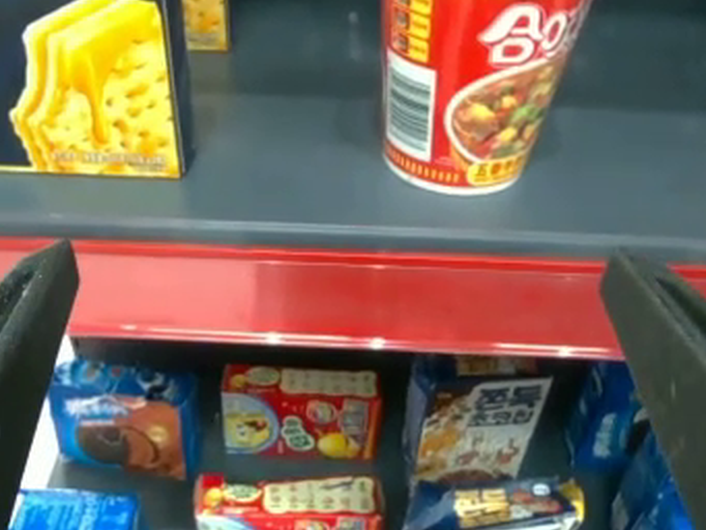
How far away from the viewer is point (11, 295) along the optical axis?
4.09 inches

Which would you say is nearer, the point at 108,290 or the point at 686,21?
the point at 108,290

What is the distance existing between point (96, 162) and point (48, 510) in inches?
11.98

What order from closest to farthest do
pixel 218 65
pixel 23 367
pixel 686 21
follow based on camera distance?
pixel 23 367 → pixel 218 65 → pixel 686 21

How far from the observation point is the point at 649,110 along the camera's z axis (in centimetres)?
35.1

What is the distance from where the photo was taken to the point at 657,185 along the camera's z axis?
293 mm

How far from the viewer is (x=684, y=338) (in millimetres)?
106

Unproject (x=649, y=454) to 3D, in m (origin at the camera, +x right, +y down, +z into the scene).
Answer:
(0.225, 0.146, 0.530)

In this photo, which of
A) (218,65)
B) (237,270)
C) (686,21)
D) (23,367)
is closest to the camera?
(23,367)

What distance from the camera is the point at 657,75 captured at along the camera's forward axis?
1.277 feet

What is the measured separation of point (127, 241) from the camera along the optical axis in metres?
0.248

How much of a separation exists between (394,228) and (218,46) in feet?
0.619

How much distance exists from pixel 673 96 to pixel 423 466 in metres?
0.336

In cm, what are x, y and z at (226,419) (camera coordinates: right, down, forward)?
(-11.1, 13.4, 57.2)

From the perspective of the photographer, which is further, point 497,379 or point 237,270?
point 497,379

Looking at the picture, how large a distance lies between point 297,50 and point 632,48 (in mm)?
198

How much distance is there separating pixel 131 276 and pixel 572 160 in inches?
7.58

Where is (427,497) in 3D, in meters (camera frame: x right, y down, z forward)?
(0.047, 0.148, 0.427)

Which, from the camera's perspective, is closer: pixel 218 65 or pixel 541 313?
pixel 541 313

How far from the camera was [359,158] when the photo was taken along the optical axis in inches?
11.58

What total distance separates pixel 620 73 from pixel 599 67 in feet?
0.041

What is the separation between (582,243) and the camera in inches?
10.14

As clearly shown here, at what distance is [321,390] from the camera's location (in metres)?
0.563
